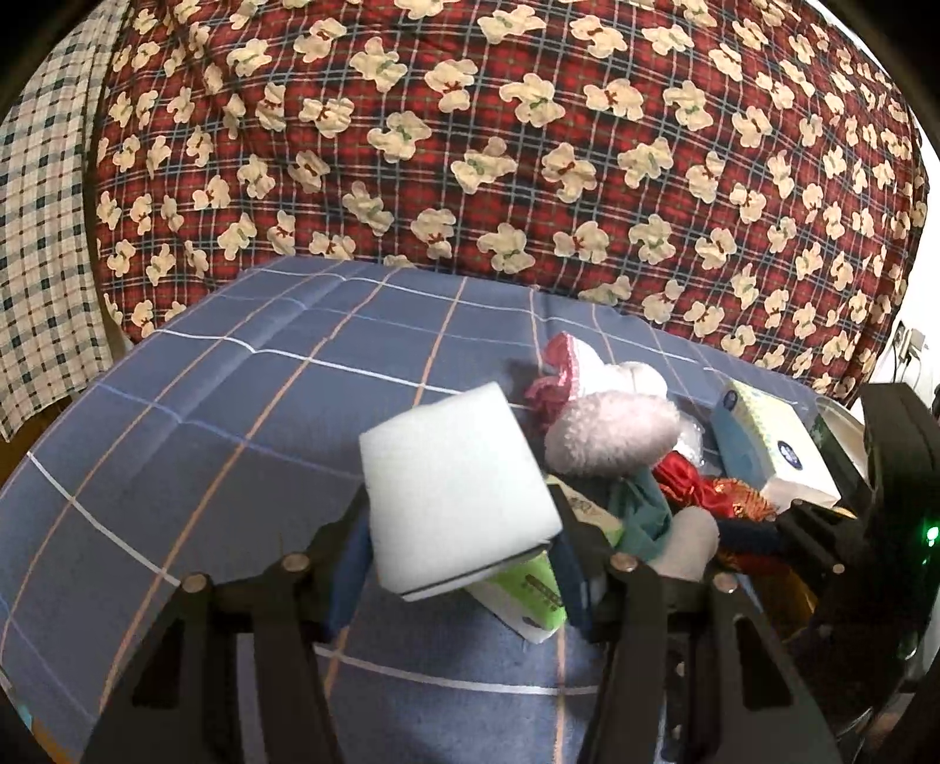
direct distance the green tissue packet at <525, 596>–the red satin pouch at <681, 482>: 13.3 centimeters
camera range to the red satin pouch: 18.6 centimeters
